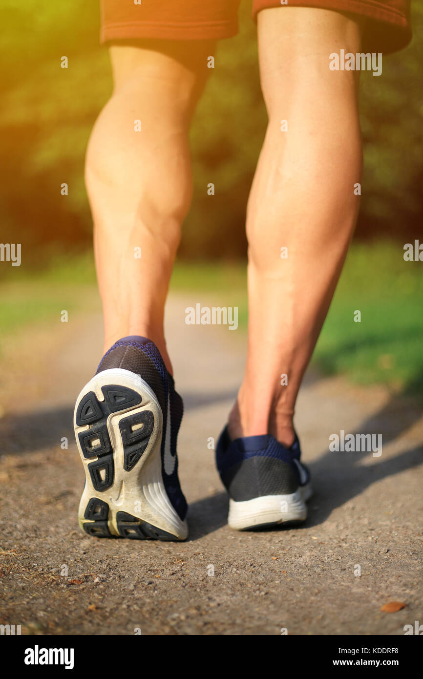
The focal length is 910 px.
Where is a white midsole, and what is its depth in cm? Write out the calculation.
Position in the image: (146, 471)
Opposite edges: (111, 369), (143, 520)
Size in pixels = sqrt((143 - 111)**2 + (520 - 369)**2) = 154 px
True size ~ 17.2 cm
Depth = focal length * true size / size in pixels = 910 * 17.2 / 154 = 101.6 cm
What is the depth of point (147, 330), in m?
1.070
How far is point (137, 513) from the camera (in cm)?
102.0
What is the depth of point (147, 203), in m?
1.112
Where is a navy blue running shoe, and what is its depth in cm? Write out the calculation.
Position in the image: (131, 445)
Opposite edges: (127, 337), (135, 537)
Size in pixels = sqrt((135 - 127)**2 + (537 - 337)**2) = 200 px
True size ~ 22.2 cm
Depth = focal length * true size / size in pixels = 910 * 22.2 / 200 = 101.0 cm
